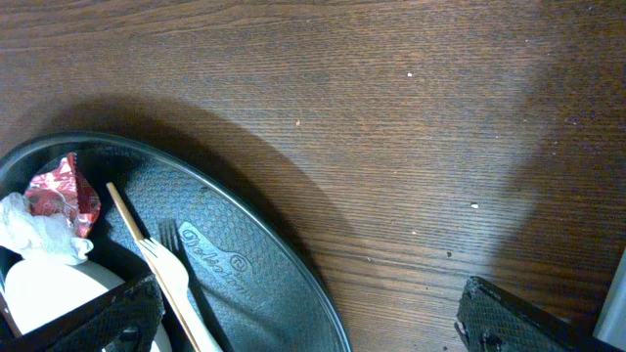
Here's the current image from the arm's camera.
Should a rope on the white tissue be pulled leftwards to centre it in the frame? no
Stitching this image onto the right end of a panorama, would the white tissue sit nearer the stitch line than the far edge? yes
